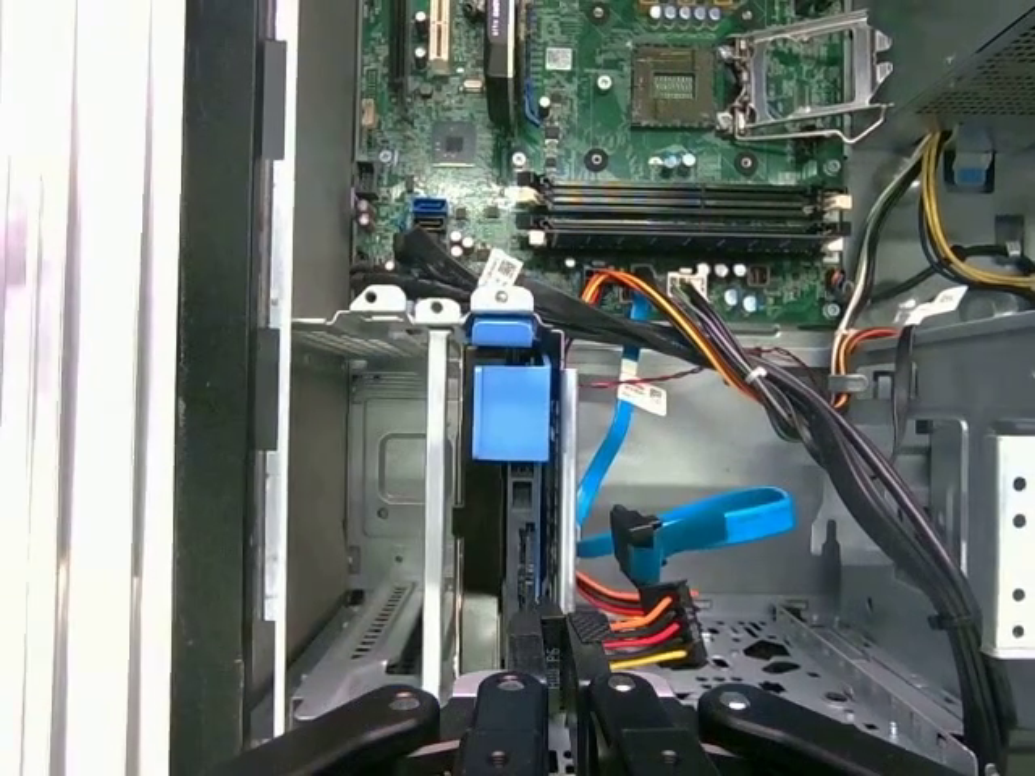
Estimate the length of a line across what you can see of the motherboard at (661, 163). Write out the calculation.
Real span ≈ 24.1 cm
Opposite edges: (358, 163), (843, 163)
Apparent span = 843 − 358 = 485 px
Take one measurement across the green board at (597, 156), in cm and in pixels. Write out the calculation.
Real span ≈ 24.1 cm
Opposite edges: (359, 149), (841, 164)
Apparent span = √((841 − 359)² + (164 − 149)²) = 482 px
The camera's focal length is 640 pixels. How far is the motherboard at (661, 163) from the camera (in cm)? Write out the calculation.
Depth = focal length × real span / apparent span = 640 × 24.1 / 485 = 31.8 cm
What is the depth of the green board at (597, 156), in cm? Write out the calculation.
Depth = focal length × real span / apparent span = 640 × 24.1 / 482 = 32.0 cm
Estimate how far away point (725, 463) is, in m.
0.337
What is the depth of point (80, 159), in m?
0.343
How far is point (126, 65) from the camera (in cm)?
34.4
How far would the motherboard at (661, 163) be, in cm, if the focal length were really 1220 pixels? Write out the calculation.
Depth = focal length × real span / apparent span = 1220 × 24.1 / 485 = 60.6 cm
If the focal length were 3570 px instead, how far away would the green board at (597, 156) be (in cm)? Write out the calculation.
Depth = focal length × real span / apparent span = 3570 × 24.1 / 482 = 178.5 cm
